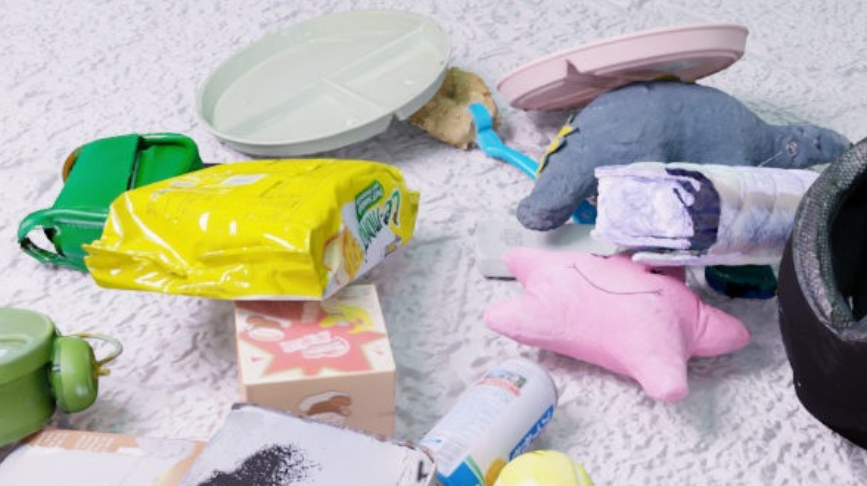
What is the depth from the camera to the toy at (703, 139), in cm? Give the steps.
Edges: (516, 213), (845, 137)
Real span across the line of sight: about 28.7 cm
Apparent span = sqrt((845 - 516)^2 + (213 - 137)^2) = 338 px
Focal length: about 1350 px
Depth = focal length * real span / apparent span = 1350 * 28.7 / 338 = 114.6 cm
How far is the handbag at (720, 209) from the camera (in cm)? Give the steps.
Edges: (595, 176), (819, 176)
Real span across the line of sight: about 16.4 cm
Apparent span = 819 - 595 = 224 px
Depth = focal length * real span / apparent span = 1350 * 16.4 / 224 = 98.8 cm
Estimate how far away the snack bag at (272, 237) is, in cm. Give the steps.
Edges: (103, 229), (415, 229)
Real span across the line of sight: about 21.5 cm
Apparent span = 415 - 103 = 312 px
Depth = focal length * real span / apparent span = 1350 * 21.5 / 312 = 93.0 cm
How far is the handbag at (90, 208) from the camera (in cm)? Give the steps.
Edges: (35, 259), (178, 133)
Real span across the line of sight: about 14.3 cm
Apparent span = sqrt((178 - 35)^2 + (259 - 133)^2) = 191 px
Depth = focal length * real span / apparent span = 1350 * 14.3 / 191 = 101.1 cm
